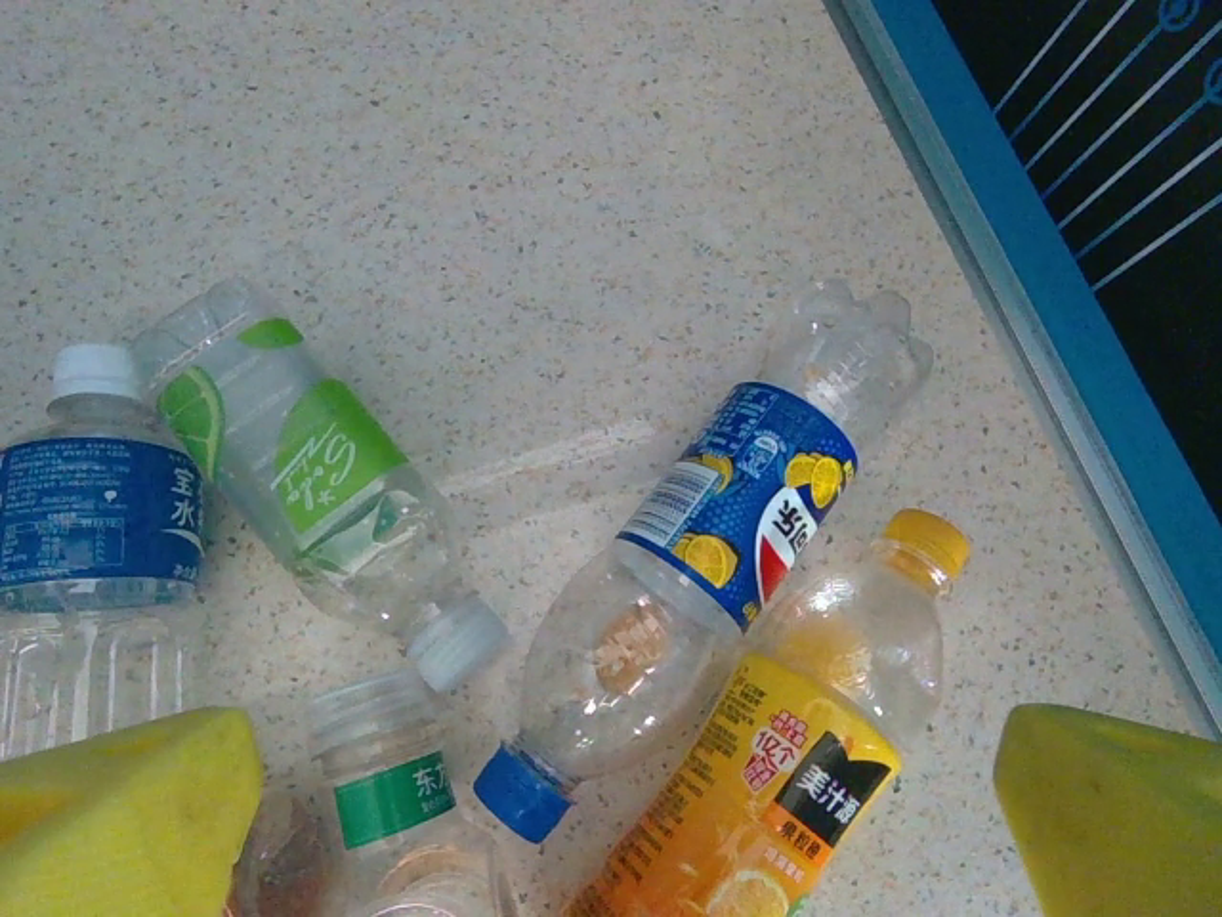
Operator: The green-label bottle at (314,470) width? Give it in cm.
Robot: Approximately 5.3 centimeters.
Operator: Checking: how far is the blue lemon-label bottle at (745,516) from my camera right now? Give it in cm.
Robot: Estimated at 25.0 centimeters.
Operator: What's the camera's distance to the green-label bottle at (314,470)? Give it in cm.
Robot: The green-label bottle at (314,470) sits about 24.2 centimeters away.
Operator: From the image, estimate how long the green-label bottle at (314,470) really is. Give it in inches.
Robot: Probably 6.4 inches.
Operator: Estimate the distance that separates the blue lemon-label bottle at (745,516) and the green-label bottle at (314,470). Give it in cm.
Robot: Close to 14.2 centimeters.
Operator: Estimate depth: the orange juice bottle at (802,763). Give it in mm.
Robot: Around 228 millimeters.
